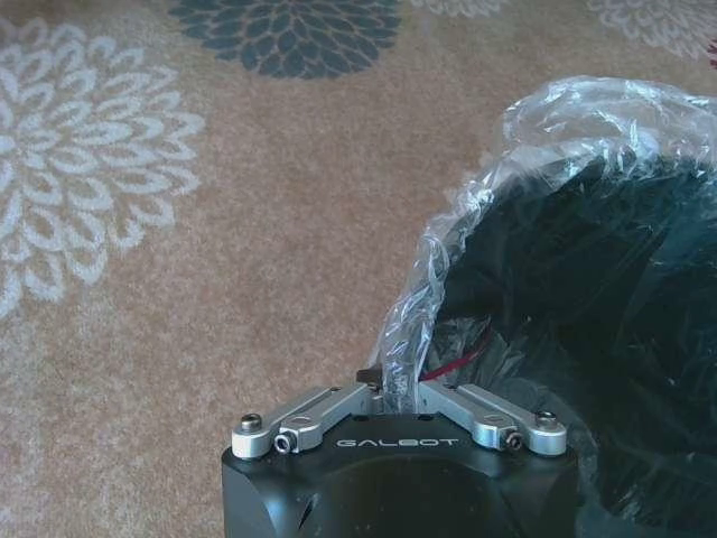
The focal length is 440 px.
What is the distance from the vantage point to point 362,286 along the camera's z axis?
1.665ft

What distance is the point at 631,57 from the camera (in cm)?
82.0

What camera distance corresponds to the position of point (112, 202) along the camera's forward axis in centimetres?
49.9

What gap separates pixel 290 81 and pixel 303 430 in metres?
0.608

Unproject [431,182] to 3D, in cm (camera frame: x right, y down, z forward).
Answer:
(9.6, -12.6, 59.6)

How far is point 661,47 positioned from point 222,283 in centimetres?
94.5

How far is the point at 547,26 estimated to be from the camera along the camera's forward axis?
2.684 feet

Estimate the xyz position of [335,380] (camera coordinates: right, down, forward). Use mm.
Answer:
(-26, 108, 452)

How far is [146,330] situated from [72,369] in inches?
2.83

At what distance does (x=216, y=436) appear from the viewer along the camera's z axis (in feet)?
1.346

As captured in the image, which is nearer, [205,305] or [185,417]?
[185,417]

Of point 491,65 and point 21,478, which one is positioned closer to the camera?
point 21,478

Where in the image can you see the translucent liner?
(539, 123)

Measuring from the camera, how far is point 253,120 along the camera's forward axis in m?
0.590

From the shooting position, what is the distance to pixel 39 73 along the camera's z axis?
0.563 meters

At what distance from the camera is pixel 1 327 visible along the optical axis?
1.373 feet

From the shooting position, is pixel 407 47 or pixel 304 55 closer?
pixel 304 55

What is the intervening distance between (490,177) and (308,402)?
0.117 m
